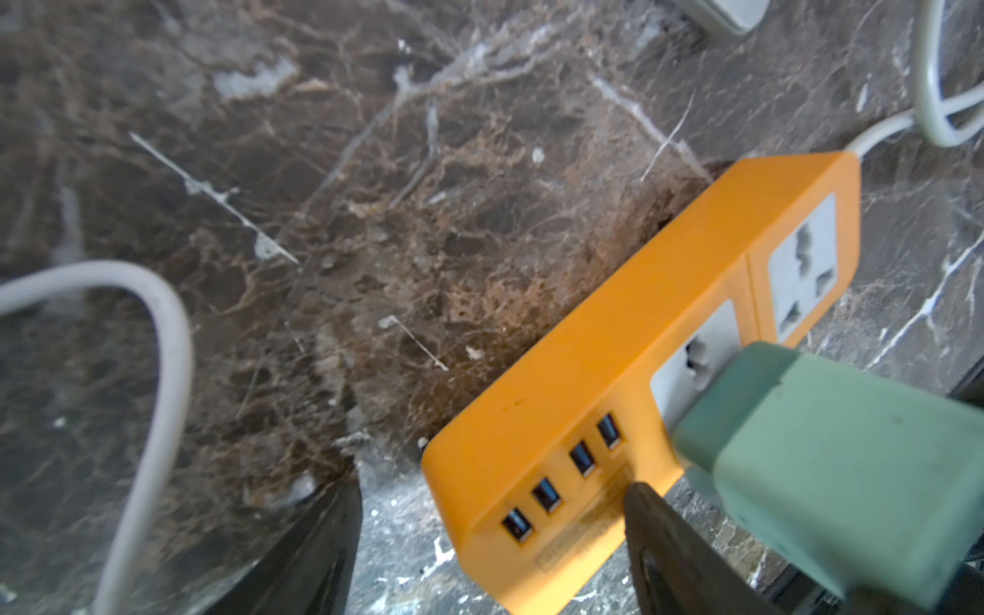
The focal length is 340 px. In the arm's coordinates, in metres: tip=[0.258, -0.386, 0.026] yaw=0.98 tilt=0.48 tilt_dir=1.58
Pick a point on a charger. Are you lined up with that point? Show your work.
Charger: at (831, 480)
Spot straight below the gripper: (487, 502)
Gap right in the picture ≈ 0.053 m
Gap up in the picture ≈ 0.023 m
Picture right, in the arm's axes = (cos(yaw), sin(yaw)) = (cos(0.98), sin(0.98)) = (0.557, 0.830)
Picture up, in the arm's axes = (-sin(yaw), cos(yaw)) = (-0.830, 0.557)
Move = gap right * picture right + gap up * picture up = 0.053 * (0.557, 0.830) + 0.023 * (-0.830, 0.557) = (0.010, 0.057) m
New position = tip + move = (0.258, -0.386) + (0.010, 0.057) = (0.268, -0.329) m
Length of the move = sqrt(0.010^2 + 0.057^2) = 0.058 m
Lined up (within 0.02 m)? 0.058 >= 0.02, so no
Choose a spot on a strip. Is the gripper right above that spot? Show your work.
Strip: at (613, 342)
Spot straight below the gripper: (487, 502)
Gap right in the picture ≈ 0.034 m
Gap up in the picture ≈ 0.041 m
Picture right, in the arm's axes = (cos(yaw), sin(yaw)) = (cos(0.98), sin(0.98)) = (0.557, 0.830)
Picture up, in the arm's axes = (-sin(yaw), cos(yaw)) = (-0.830, 0.557)
Move = gap right * picture right + gap up * picture up = 0.034 * (0.557, 0.830) + 0.041 * (-0.830, 0.557) = (-0.015, 0.051) m
New position = tip + move = (0.258, -0.386) + (-0.015, 0.051) = (0.243, -0.335) m
Length of the move = sqrt((-0.015)^2 + 0.051^2) = 0.053 m
Lined up (within 0.02 m)? 0.053 >= 0.02, so no
